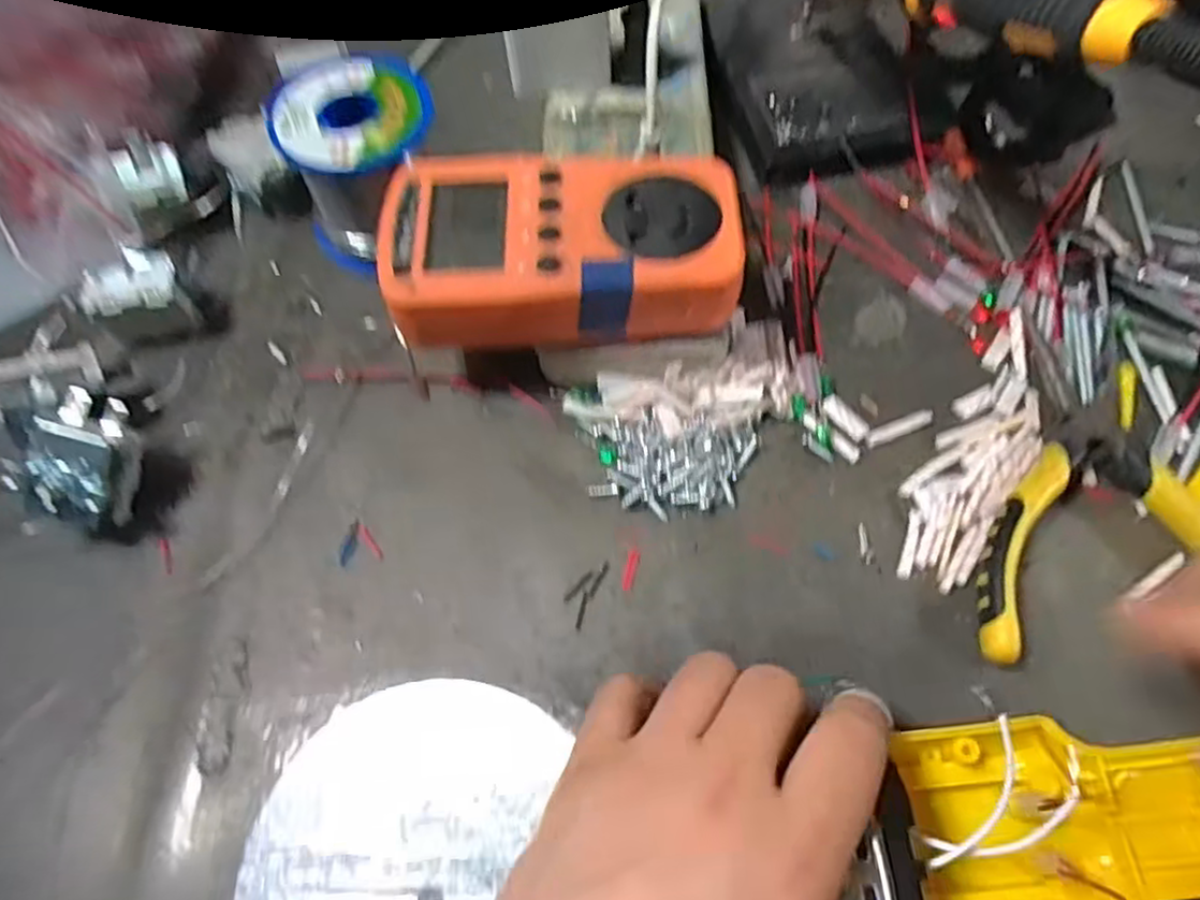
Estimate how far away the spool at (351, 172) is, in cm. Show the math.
Edge pixels: (354, 54), (354, 270)
True size ≈ 9.4 cm
Size in the image = 270 − 54 = 216 px
Focal length ≈ 770 px
Distance = focal length × true size ÷ size in the image = 770 × 9.4 ÷ 216 = 33.5 cm
